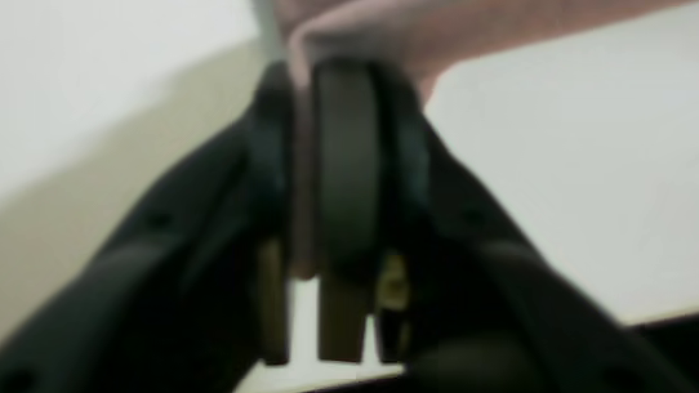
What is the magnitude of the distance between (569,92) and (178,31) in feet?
0.267

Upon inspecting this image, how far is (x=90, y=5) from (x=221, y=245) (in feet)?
0.265

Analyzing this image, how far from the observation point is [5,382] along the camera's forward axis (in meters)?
0.063

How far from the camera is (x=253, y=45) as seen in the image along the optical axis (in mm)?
142

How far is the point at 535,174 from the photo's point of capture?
15.4cm

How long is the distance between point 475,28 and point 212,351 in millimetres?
81

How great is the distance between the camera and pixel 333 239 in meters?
0.095

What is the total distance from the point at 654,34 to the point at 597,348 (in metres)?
0.090

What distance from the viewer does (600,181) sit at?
0.498 ft

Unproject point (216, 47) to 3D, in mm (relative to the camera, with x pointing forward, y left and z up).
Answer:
(142, 28, 31)

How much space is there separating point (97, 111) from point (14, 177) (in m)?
0.029

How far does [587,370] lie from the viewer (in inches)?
2.57

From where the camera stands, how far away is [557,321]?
71 millimetres

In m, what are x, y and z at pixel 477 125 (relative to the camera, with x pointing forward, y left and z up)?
(0.153, -0.028, 0.016)

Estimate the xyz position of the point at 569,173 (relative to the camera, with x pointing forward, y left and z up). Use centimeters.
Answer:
(15.3, -4.7, 0.5)

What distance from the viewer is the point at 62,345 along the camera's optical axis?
2.59 inches

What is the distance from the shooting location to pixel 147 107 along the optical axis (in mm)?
149

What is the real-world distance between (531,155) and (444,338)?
73 millimetres
